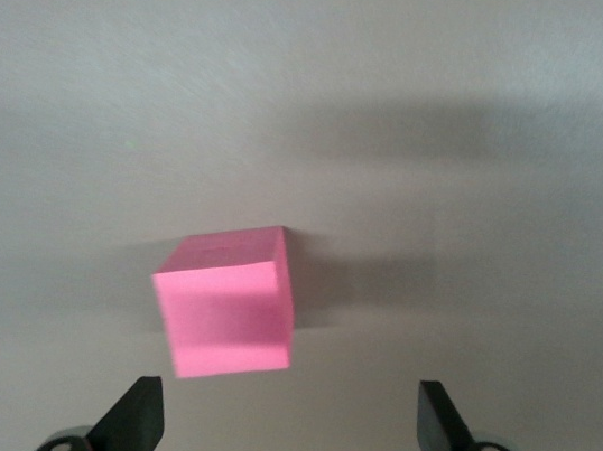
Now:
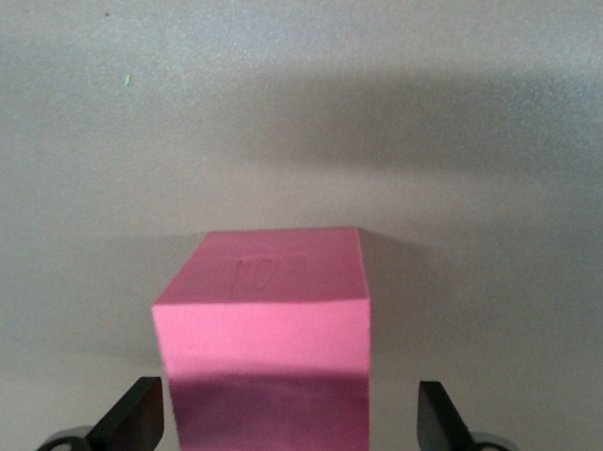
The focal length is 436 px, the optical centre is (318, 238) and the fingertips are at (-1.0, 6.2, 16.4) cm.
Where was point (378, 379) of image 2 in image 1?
[308, 327]
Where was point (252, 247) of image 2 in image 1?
[213, 242]
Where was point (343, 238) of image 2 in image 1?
[271, 233]
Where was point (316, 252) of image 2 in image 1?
[253, 241]
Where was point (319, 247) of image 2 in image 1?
[255, 239]
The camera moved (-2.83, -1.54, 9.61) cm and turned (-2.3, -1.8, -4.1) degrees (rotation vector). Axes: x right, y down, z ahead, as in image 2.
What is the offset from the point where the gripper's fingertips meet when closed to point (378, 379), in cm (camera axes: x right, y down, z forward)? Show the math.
Same point in image 1: (308, 327)
Lens distortion: small
Without the rotation = (308, 327) rotated by (2.3, 1.8, 4.1) degrees = (316, 308)
Disparity in y = 308 − 379 = -71 px
Pixels from centre = 308 − 238 = 70 px
Depth = (focal length × move down − pixels from centre × move ahead) / disparity = (436 × (-1.54) − 70 × 9.61) / (-71) = (-671.44 − 672.7) / (-71) = -1344.14 / (-71) = 18.9 cm
Right of the camera = (x − centre x) × depth / focal length = (378 − 318) × 18.9 / 436 = 2.6 cm
Down from the camera = (y − centre y) × depth / focal length = (379 − 238) × 18.9 / 436 = 6.1 cm
Offset = (right, down, depth) − fingertips = (2.6, 6.1, 18.9) − (-1.0, 6.2, 16.4) = (3.6, -0.1, 2.5) cm
Would the fingertips close on that exact spot? no
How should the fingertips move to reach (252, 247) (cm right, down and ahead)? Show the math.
Same point in image 1: (213, 242)
Lens distortion: small
Without the rotation = (213, 242) rotated by (2.3, 1.8, 4.1) degrees = (228, 218)
Disparity in y = 218 − 247 = -29 px
Pixels from centre = 218 − 238 = -20 px
Depth = (focal length × move down − pixels from centre × move ahead) / disparity = (436 × (-1.54) − (-20) × 9.61) / (-29) = (-671.44 − (-192.2)) / (-29) = -479.24 / (-29) = 16.5 cm
Right of the camera = (x − centre x) × depth / focal length = (252 − 318) × 16.5 / 436 = -2.5 cm
Down from the camera = (y − centre y) × depth / focal length = (247 − 238) × 16.5 / 436 = 0.3 cm
Offset = (right, down, depth) − fingertips = (-2.5, 0.3, 16.5) − (-1.0, 6.2, 16.4) = (-1.5, -5.9, 0.1) cm
Would the fingertips close on that exact spot? no
